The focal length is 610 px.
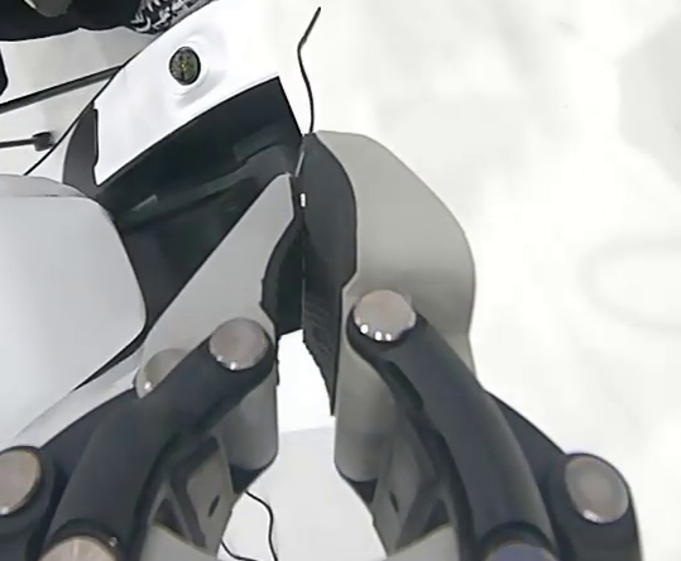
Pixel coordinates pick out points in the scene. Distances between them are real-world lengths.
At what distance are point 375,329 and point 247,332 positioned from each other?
0.060ft

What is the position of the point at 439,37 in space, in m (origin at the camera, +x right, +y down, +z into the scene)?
(0.048, -0.116, 0.281)

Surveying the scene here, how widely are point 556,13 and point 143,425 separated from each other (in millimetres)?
242

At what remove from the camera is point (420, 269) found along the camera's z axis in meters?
0.094

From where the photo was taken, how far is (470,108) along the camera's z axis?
28.6cm

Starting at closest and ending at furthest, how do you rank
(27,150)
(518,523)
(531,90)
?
1. (518,523)
2. (531,90)
3. (27,150)

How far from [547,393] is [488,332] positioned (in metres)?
0.040

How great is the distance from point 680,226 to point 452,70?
120mm

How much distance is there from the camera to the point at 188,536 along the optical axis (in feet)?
0.265

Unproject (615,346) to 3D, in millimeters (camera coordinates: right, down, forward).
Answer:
(124, 30, 293)

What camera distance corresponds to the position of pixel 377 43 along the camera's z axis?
30.1 cm

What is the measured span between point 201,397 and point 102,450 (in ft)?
0.041

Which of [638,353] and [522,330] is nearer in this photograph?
[638,353]

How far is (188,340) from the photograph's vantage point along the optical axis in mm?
90

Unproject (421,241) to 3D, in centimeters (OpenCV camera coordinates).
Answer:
(1.2, -0.6, 9.7)

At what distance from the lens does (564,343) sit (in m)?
0.308

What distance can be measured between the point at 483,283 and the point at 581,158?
0.277 feet

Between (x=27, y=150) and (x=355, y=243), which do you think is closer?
(x=355, y=243)

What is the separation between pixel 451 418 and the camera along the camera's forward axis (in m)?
0.076

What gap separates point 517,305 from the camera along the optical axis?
1.034 feet

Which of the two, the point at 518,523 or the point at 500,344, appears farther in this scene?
the point at 500,344

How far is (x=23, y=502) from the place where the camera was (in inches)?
2.89

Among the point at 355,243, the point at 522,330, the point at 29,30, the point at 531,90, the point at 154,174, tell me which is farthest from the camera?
the point at 29,30
